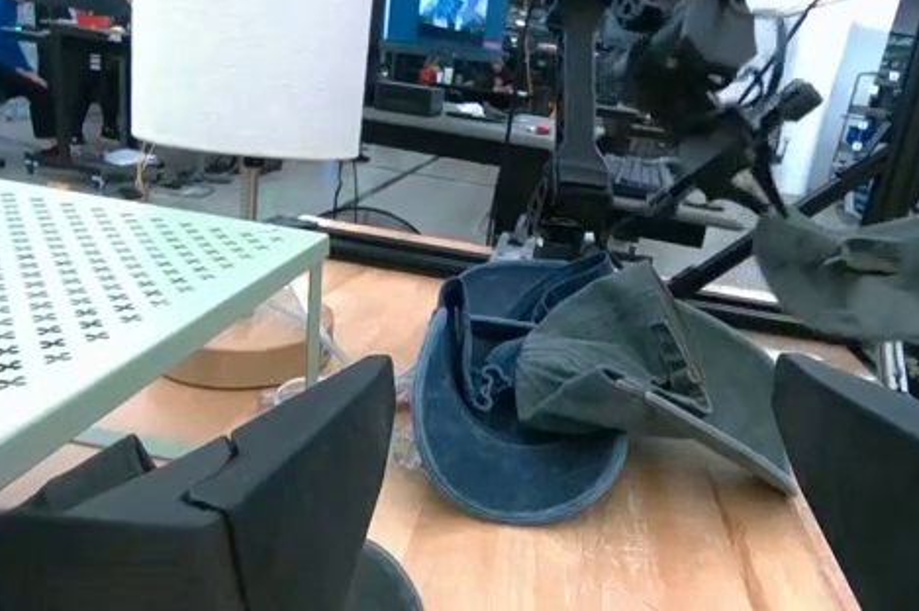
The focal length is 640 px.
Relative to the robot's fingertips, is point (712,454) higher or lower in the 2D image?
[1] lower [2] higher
1
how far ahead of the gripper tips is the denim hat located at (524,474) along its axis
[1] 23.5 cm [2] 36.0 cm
1
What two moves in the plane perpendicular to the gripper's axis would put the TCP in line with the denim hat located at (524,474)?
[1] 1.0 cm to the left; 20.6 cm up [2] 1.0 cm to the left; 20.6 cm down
2
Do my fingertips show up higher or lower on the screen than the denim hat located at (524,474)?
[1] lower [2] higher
2
